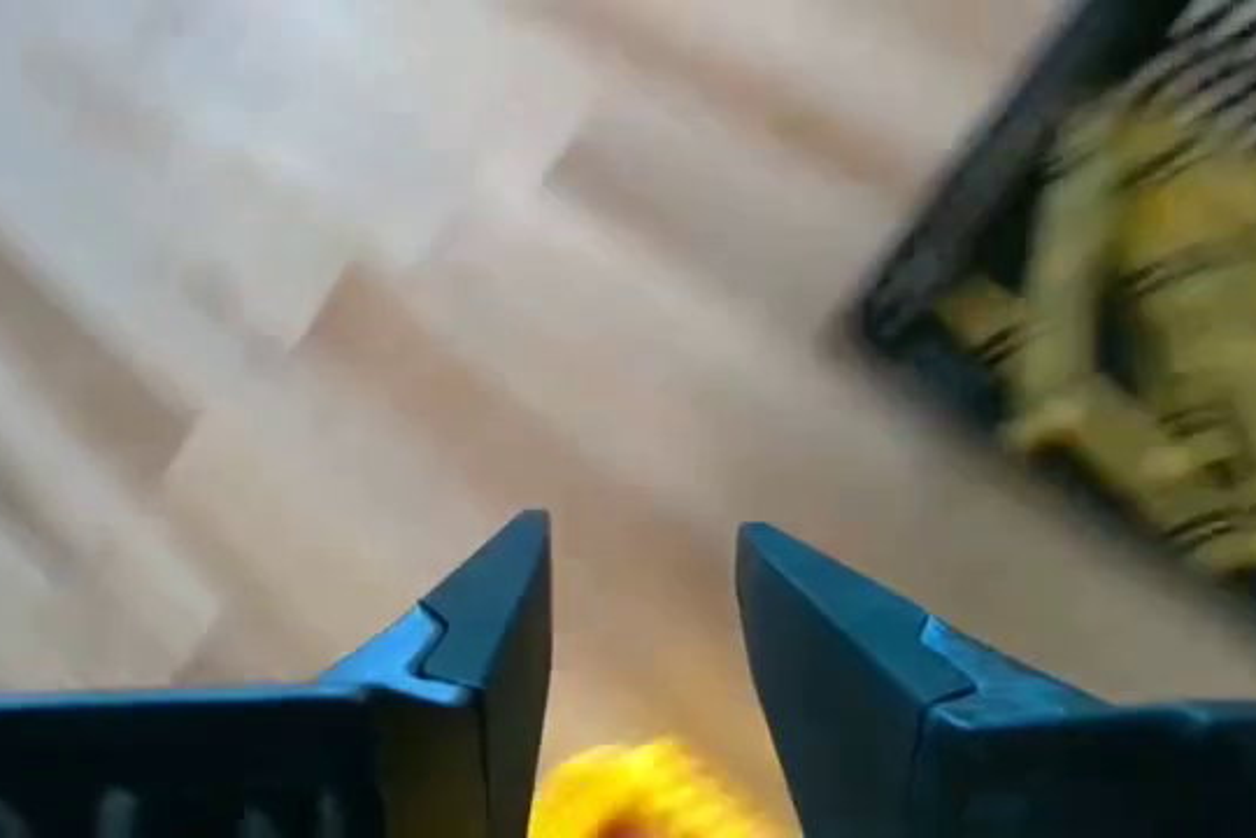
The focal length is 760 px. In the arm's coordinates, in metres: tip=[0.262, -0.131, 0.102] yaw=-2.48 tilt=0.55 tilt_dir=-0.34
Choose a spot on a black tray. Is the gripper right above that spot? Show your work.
Black tray: at (952, 257)
Where the gripper would land: (754, 521)
Error right in the picture ≈ 0.052 m
Error up in the picture ≈ 0.068 m
Picture right, in the arm's axes = (cos(yaw), sin(yaw)) = (cos(-2.48), sin(-2.48)) = (-0.789, -0.614)
Picture up, in the arm's axes = (-sin(yaw), cos(yaw)) = (0.614, -0.789)
Move = error right × picture right + error up × picture up = 0.052 × (-0.789, -0.614) + 0.068 × (0.614, -0.789) = (0.001, -0.086) m
Goal = tip + move = (0.262, -0.131) + (0.001, -0.086) = (0.263, -0.217) m
Distance to move = √(0.001² + (-0.086)²) = 0.086 m
Lined up (within 0.02 m)? 0.086 ≥ 0.02, so no
